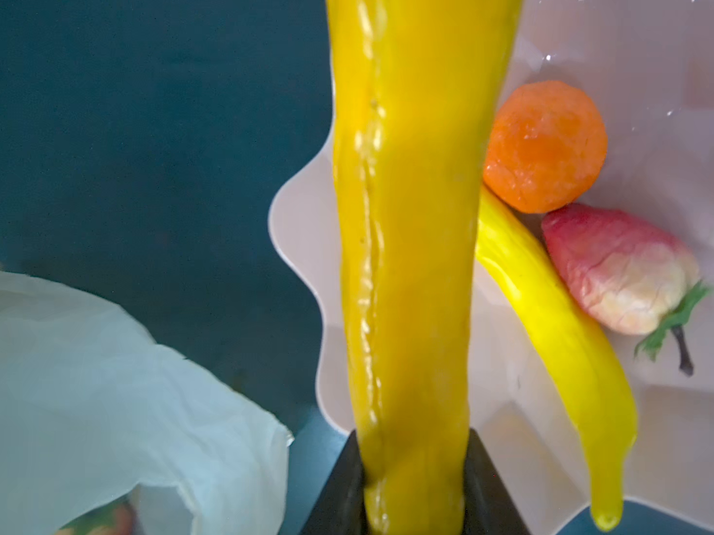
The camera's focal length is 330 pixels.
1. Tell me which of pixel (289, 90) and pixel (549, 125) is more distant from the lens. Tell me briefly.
Looks like pixel (289, 90).
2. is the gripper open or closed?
it's closed around a long yellow object.
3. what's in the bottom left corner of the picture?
it's a white, thin-looking bag or wrapper with something partly visible inside.
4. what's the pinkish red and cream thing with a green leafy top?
a toy fruit with a stem
